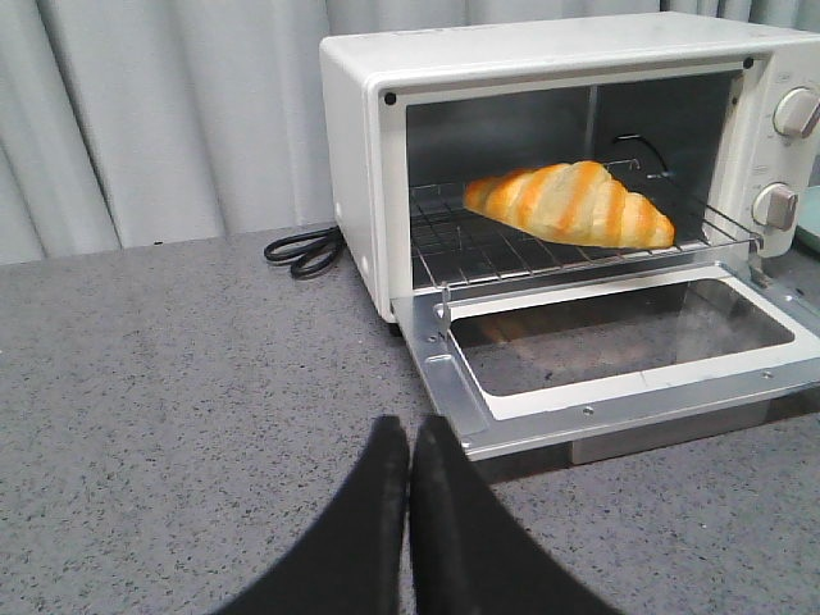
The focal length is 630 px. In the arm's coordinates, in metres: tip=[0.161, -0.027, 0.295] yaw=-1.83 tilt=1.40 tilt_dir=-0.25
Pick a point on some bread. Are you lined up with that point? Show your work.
Bread: pixel (561, 204)
Where the gripper would land if lowered vertically: below the picture
Offset right in the picture: about 0.106 m
Offset up in the picture: about 0.322 m
Picture right, in the arm's axes = (cos(yaw), sin(yaw)) = (cos(-1.83), sin(-1.83)) = (-0.256, -0.967)
Picture up, in the arm's axes = (-sin(yaw), cos(yaw)) = (0.967, -0.256)
Move = offset right * picture right + offset up * picture up = 0.106 * (-0.256, -0.967) + 0.322 * (0.967, -0.256) = (0.284, -0.185) m
Goal = tip + move = (0.161, -0.027) + (0.284, -0.185) = (0.445, -0.212) m
Distance to move = sqrt(0.284^2 + (-0.185)^2) = 0.339 m
Lined up (within 0.02 m)? 0.339 >= 0.02, so no
